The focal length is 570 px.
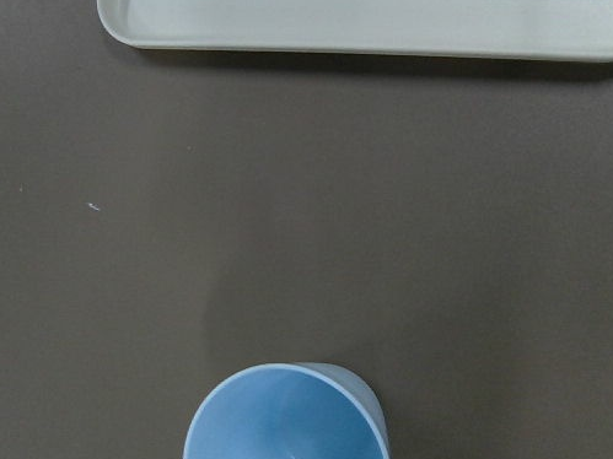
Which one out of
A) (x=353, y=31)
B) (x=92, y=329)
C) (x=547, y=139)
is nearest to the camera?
(x=547, y=139)

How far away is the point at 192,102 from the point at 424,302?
0.553 ft

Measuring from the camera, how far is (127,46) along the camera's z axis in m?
0.335

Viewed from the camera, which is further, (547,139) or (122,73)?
(122,73)

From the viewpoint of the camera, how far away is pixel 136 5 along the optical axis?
33.4 cm

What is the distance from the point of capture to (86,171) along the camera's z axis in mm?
333

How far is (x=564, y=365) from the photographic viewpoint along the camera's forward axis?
263mm

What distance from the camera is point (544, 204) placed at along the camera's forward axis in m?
0.272

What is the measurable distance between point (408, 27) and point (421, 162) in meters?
0.072

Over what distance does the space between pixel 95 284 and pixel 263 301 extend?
10.3cm

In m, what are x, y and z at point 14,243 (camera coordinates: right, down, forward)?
(-0.179, 0.009, 0.340)

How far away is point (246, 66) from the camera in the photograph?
0.315 m

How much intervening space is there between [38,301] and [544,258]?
278 millimetres

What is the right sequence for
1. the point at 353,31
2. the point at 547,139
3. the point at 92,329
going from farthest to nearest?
the point at 92,329 > the point at 353,31 > the point at 547,139

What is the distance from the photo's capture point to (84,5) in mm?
346

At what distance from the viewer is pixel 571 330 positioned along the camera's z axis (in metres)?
0.264

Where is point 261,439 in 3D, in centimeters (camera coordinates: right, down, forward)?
(-2.1, 9.7, 26.4)

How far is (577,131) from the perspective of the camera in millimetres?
272

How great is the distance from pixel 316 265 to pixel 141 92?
147mm

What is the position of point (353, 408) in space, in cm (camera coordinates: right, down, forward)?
(2.2, 8.5, 27.5)

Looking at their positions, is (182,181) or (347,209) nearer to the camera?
(347,209)

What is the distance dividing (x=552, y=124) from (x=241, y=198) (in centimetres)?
15.9
